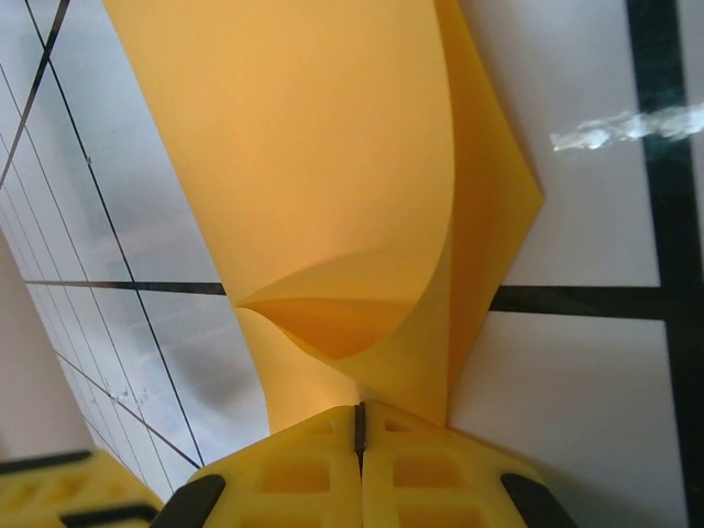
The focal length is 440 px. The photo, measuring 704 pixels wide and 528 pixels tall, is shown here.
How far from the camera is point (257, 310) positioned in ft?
0.367

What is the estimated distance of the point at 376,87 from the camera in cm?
6.4

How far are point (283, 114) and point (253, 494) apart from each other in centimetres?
6.4

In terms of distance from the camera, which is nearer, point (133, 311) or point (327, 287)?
point (327, 287)

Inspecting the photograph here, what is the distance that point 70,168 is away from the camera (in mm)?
207

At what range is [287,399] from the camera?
0.119m

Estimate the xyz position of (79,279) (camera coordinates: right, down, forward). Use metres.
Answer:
(-0.179, 0.007, 0.284)

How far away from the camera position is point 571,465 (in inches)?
2.46

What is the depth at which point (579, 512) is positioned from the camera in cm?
6.4

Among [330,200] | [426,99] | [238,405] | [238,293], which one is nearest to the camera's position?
[426,99]

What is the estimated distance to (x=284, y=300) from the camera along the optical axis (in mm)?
103

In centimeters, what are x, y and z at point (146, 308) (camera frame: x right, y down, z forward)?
(-9.1, 1.8, 19.2)

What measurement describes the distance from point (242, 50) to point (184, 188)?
52 millimetres

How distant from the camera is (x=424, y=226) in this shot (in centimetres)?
6.6

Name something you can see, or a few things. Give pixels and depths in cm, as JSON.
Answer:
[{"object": "paper", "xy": [319, 165], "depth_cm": 7.9}]

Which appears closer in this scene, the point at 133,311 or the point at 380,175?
the point at 380,175

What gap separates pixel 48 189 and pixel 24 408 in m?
0.491

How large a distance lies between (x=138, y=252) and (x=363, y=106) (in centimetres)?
14.1
